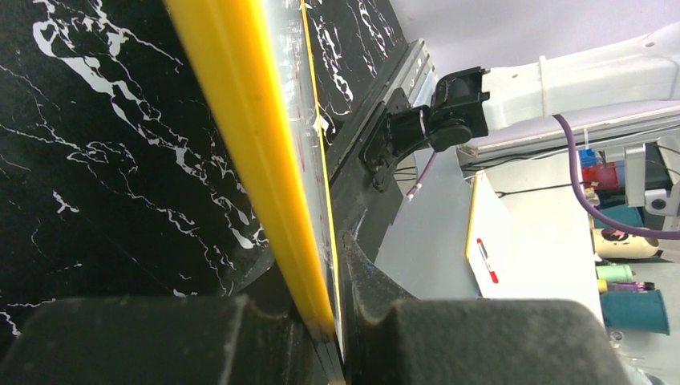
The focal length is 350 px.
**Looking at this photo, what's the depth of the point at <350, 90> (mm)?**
Roughly 467 mm

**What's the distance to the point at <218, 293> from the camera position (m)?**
Roughly 0.268 m

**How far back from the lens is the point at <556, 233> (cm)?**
Roughly 262.8 cm

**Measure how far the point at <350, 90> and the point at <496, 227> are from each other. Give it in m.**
Roughly 0.665 m

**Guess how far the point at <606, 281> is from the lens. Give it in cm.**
Roughly 225.8 cm

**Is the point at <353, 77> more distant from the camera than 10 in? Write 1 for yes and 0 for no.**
1

